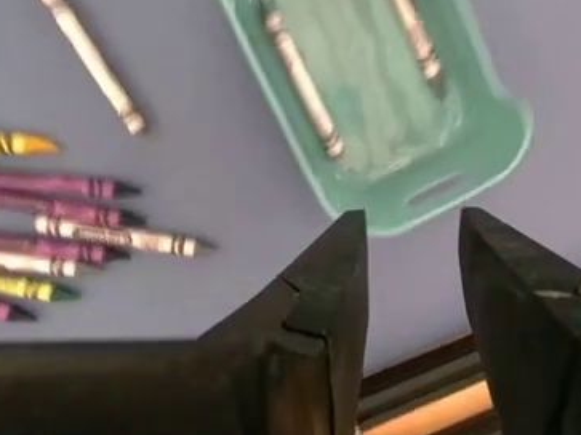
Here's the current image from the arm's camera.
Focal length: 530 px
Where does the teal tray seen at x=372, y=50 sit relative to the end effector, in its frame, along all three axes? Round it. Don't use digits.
One centimetre to the left; one centimetre up; nineteen centimetres forward.
